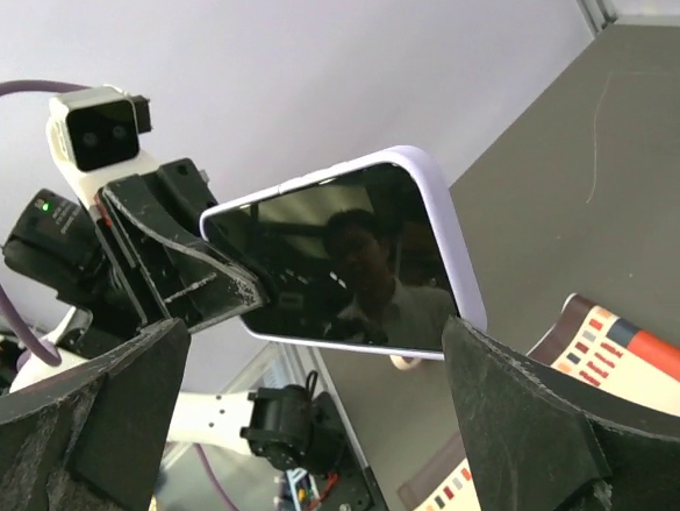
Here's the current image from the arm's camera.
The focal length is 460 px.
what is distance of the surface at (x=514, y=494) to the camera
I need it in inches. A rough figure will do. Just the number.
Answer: 4
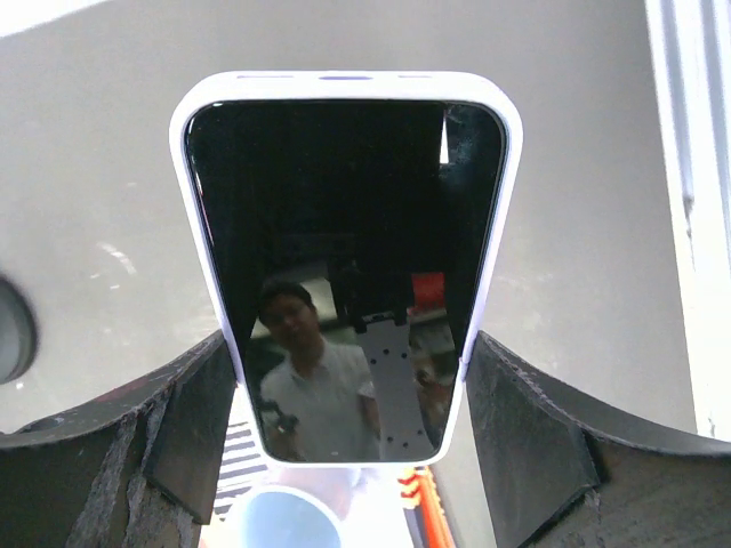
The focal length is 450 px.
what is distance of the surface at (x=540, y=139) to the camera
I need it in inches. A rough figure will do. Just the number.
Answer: 12
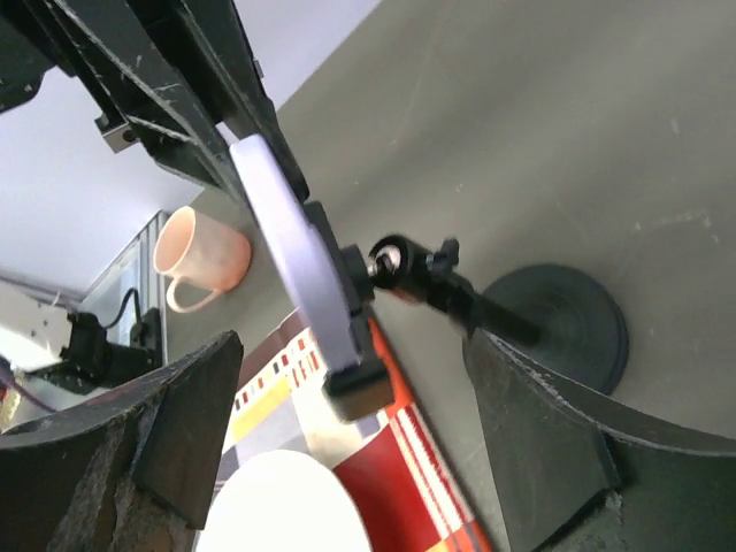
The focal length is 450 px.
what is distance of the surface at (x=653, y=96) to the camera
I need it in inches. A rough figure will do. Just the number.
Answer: 13
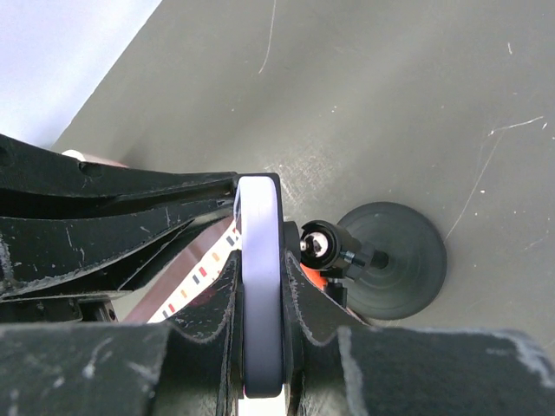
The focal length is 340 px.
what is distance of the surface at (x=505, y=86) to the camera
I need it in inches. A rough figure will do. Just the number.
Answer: 12
